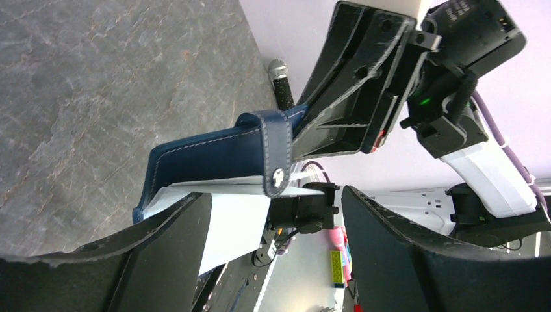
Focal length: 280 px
Query: Given 41 inches, is the spot at x=303, y=239 nearer the camera than that?
Result: Yes.
Query: Of the spot at x=494, y=206 and the spot at x=390, y=238, which sits deeper in the scene?
Result: The spot at x=494, y=206 is deeper.
Query: How far is the spot at x=420, y=156 from where the picture was taken?
Result: That's 29.3 inches.
Query: What's the camera depth reading for the spot at x=14, y=184?
Result: 9.2 inches, roughly.
Query: How far away does the spot at x=466, y=110 sit from the point where this was shot?
Result: I'd say 11.3 inches.
Query: please estimate depth for the spot at x=6, y=111
Result: 9.2 inches from the camera.
